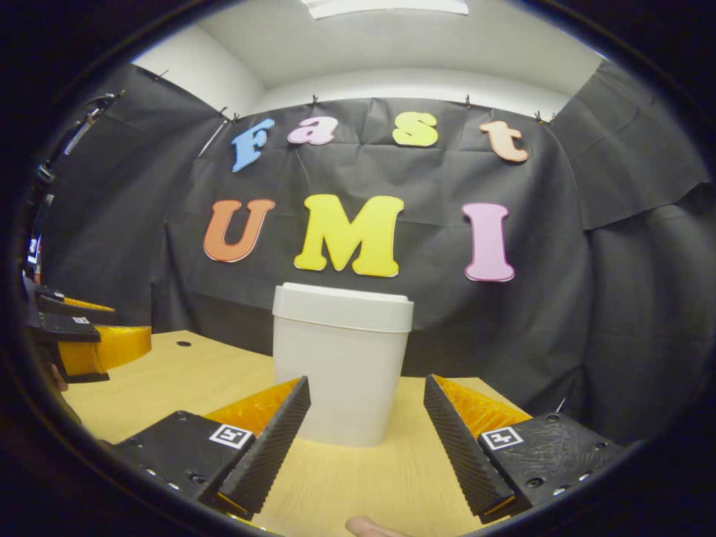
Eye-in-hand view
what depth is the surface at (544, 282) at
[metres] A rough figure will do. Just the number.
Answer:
0.61
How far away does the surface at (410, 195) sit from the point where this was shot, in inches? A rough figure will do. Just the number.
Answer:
30
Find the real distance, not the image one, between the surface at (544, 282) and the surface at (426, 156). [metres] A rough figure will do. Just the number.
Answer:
0.67
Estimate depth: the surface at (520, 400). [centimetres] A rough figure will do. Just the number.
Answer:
56
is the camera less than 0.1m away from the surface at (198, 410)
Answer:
no
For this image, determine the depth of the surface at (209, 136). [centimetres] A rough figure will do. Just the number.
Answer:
92
